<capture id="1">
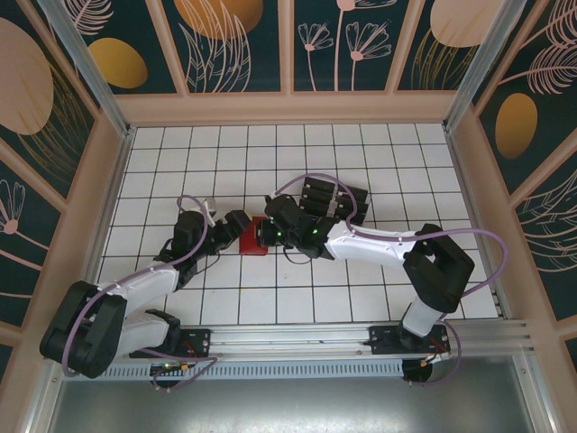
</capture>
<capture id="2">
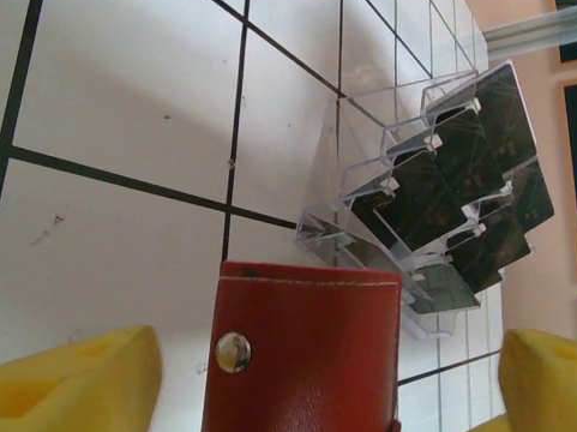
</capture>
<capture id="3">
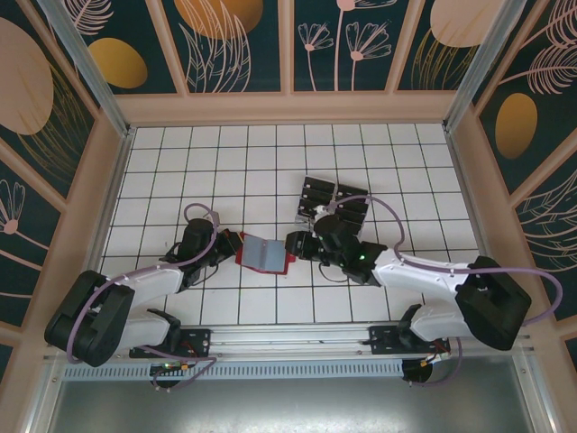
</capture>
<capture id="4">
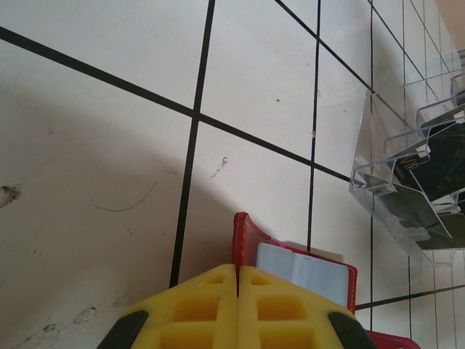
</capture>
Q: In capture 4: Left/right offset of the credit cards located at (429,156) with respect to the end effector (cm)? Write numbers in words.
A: Fifteen centimetres to the right
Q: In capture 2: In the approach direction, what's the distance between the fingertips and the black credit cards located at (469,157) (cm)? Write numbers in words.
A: Nineteen centimetres
